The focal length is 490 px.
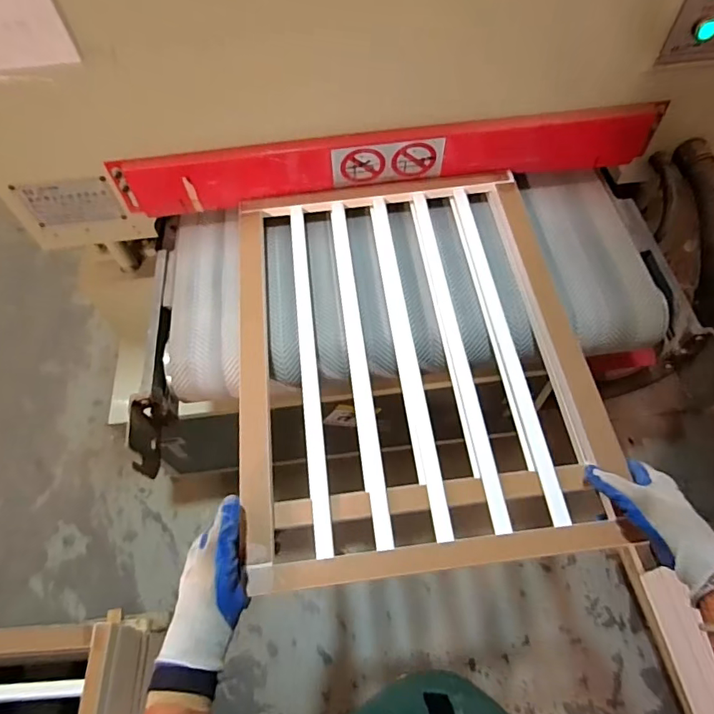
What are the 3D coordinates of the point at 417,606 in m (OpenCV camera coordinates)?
(0.174, 0.714, 1.405)

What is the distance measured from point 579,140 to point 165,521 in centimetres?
152.6

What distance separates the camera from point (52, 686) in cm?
142.8

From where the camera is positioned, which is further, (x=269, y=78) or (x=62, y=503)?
(x=62, y=503)

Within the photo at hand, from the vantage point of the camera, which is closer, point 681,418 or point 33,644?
point 33,644

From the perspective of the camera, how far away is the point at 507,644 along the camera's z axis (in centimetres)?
135.1

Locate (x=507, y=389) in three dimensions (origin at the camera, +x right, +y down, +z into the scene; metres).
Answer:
(0.210, 0.046, 0.682)

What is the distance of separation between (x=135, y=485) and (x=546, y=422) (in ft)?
4.53

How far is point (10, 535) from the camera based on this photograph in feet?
5.38

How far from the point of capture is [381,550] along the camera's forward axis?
0.56 m

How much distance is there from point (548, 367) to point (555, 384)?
28mm

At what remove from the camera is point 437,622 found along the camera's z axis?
1383mm

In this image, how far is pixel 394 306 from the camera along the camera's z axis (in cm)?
75.0

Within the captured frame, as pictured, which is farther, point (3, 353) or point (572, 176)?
point (3, 353)

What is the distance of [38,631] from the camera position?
132.4 centimetres

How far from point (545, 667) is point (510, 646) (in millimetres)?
103

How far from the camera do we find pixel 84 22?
61.0 cm

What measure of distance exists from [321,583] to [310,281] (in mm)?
442

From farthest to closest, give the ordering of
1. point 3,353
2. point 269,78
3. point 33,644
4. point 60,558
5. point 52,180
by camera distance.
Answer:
point 3,353
point 60,558
point 33,644
point 52,180
point 269,78

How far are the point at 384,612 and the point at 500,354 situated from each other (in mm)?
1029

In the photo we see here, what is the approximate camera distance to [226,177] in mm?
814

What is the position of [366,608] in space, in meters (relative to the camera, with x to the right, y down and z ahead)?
(0.026, 0.717, 1.401)

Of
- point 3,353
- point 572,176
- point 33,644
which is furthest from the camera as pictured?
point 3,353
